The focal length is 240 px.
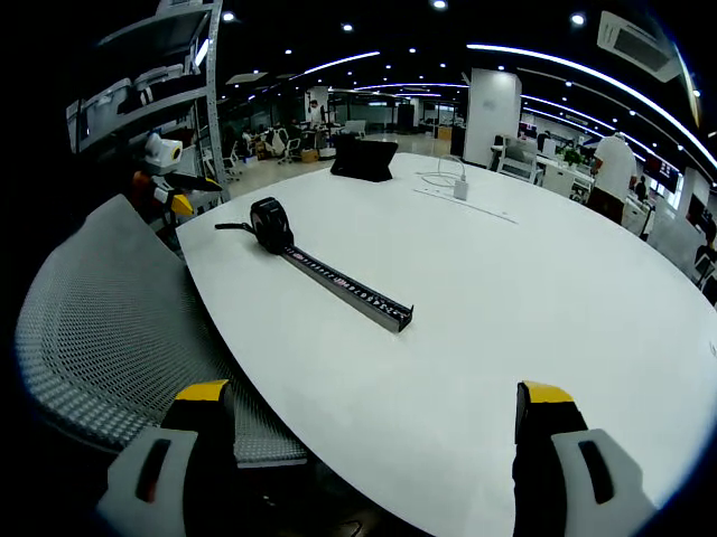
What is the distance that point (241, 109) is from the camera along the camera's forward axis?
446.3 cm

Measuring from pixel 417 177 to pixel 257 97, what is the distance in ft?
21.58

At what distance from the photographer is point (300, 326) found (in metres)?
0.26

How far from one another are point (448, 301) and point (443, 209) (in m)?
0.31

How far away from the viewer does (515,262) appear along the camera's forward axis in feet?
1.15

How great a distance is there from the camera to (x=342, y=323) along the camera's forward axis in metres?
0.26

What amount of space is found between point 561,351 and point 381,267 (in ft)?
0.90

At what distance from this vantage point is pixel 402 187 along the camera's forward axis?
0.65 metres

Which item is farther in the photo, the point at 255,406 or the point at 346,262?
the point at 346,262

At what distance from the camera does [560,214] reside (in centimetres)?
57.0

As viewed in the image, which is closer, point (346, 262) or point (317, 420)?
point (317, 420)

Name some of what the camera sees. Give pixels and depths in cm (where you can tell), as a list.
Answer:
- mesh chair (106,337)
- case (269,225): 35.2 cm

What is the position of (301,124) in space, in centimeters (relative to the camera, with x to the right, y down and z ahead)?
(-157.7, -361.1, 473.1)

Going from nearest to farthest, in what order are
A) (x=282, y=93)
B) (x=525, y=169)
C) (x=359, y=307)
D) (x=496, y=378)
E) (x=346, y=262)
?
(x=496, y=378) → (x=359, y=307) → (x=346, y=262) → (x=525, y=169) → (x=282, y=93)

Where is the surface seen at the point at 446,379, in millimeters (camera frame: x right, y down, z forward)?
(74, 99, 201)

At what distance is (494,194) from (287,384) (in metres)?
0.75

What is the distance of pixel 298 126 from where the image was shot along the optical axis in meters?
4.58

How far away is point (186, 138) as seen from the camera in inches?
34.95
